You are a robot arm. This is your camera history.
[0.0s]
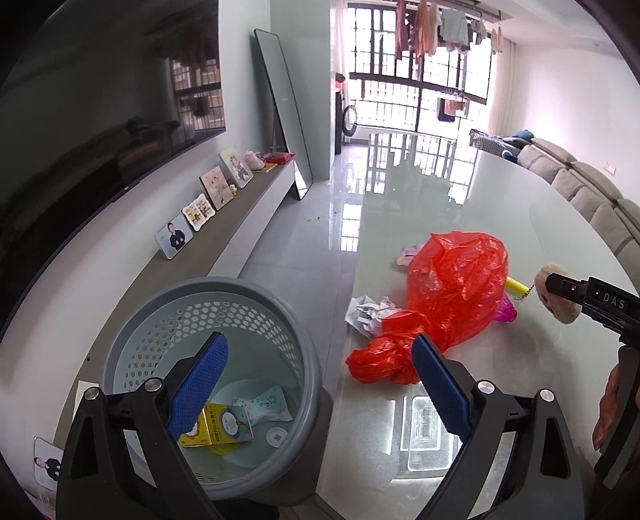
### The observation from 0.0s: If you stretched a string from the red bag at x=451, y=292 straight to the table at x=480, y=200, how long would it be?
around 40.6 centimeters

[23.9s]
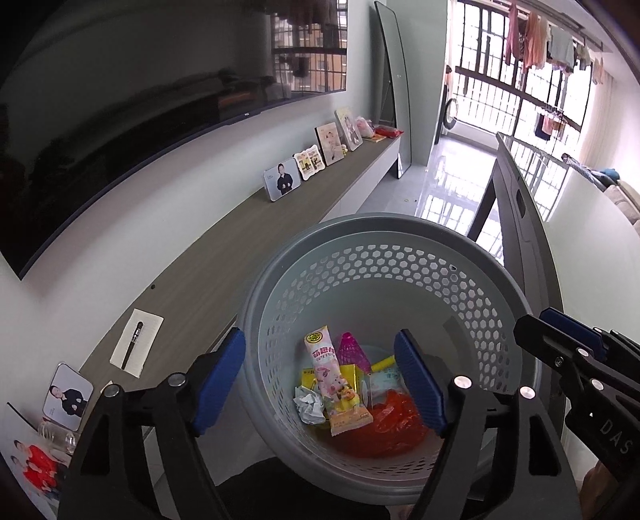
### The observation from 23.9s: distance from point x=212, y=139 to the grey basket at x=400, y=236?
around 65.8 centimeters

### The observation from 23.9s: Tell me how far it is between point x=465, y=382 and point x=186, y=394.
around 9.5 centimeters

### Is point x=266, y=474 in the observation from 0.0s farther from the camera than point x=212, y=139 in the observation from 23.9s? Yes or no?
no

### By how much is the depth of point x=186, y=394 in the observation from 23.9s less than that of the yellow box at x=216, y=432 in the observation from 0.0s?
19.7 centimeters

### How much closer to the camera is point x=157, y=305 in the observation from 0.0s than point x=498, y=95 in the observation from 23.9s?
189.7 centimeters

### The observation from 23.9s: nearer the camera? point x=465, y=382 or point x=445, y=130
point x=465, y=382

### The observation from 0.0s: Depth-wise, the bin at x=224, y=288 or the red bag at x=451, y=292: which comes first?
the red bag

